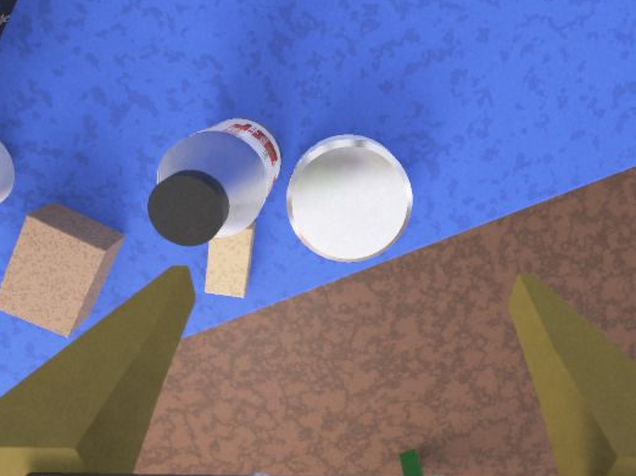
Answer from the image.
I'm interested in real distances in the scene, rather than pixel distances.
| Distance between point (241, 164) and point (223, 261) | 13.1 centimeters |
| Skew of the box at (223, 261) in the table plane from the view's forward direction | 6 degrees |
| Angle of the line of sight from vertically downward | 19 degrees |
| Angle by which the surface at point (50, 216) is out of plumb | 0 degrees |
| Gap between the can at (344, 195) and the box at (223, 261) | 2.9 centimeters |
